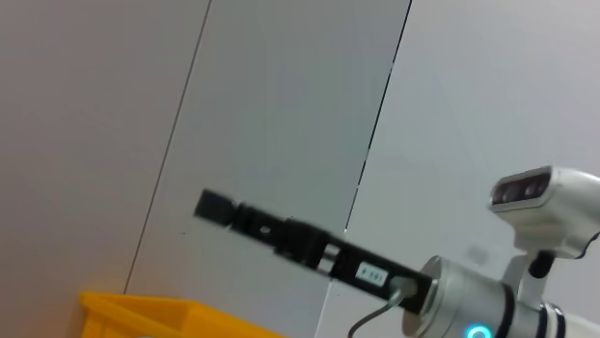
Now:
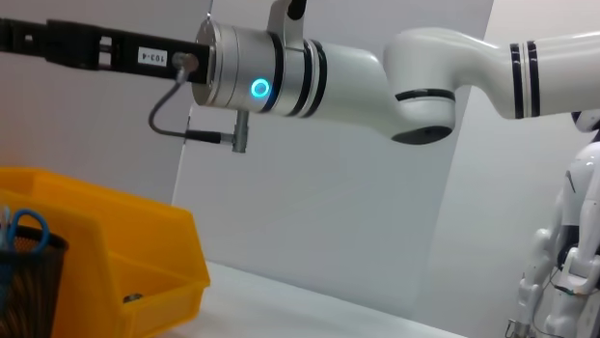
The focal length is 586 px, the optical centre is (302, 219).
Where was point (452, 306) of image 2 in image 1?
out of view
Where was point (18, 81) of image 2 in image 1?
[187, 217]
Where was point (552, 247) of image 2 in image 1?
out of view
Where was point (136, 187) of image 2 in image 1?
[281, 325]
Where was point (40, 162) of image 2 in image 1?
[196, 295]
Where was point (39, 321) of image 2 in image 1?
out of view
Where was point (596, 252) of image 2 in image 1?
out of view
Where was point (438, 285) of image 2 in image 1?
out of view
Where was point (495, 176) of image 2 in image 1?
out of view
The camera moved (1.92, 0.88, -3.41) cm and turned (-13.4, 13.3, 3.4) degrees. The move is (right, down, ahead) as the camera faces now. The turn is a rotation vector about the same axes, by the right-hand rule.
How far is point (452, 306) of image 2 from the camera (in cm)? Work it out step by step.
Match in image 1: out of view, so can't triangulate
Depth ~ 245.6 cm
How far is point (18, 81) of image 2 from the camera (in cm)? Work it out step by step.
Match in image 1: (187, 217)
Lens distortion: small
With the camera's turn undone = (187, 217) rotated by (13.4, -13.3, -3.4) degrees = (26, 83)
Parallax in x = 26 - 18 = 8 px, too small to triangulate
Depth ~ 56.9 cm
